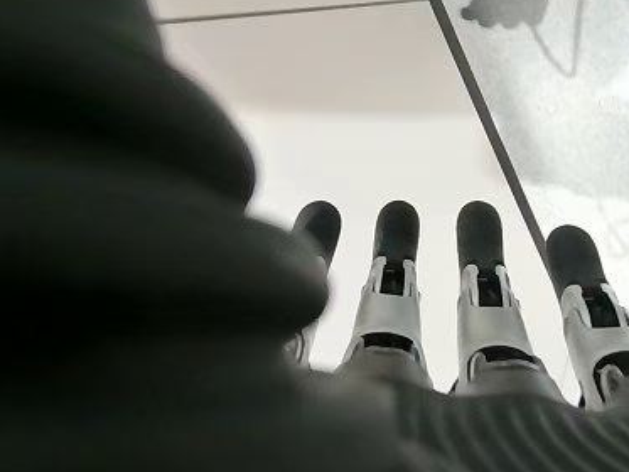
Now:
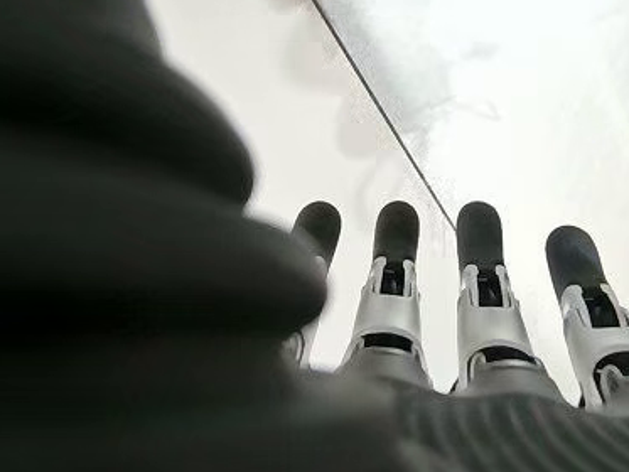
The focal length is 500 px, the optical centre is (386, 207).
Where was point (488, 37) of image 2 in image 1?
out of view
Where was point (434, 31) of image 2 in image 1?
[601, 151]
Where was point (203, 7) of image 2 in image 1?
[372, 137]
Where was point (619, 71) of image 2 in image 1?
out of view
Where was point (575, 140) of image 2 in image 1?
out of view
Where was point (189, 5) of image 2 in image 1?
[361, 138]
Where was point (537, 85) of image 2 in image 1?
out of view
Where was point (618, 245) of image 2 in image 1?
out of view
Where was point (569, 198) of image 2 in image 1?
out of view
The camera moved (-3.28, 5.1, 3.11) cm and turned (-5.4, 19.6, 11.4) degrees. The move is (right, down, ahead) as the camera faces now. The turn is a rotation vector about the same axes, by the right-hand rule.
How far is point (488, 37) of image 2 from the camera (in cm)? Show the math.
Same point in image 1: out of view, so can't triangulate
Depth by eye ≈ 53.5 cm
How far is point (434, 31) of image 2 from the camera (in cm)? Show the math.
Same point in image 1: (601, 151)
Lens distortion: small
With the camera's turn undone = (601, 151) rotated by (5.4, -19.6, -11.4) degrees = (402, 86)
Parallax in y = 86 - 31 = 55 px
Pixels from centre = 86 - 207 = -121 px
Depth = (focal length · move down - pixels from centre · move ahead) / parallax = (500 · 5.1 - (-121) · 3.11) / 55 = (2550 - (-376.31)) / 55 = 2926.31 / 55 = 53.2 cm
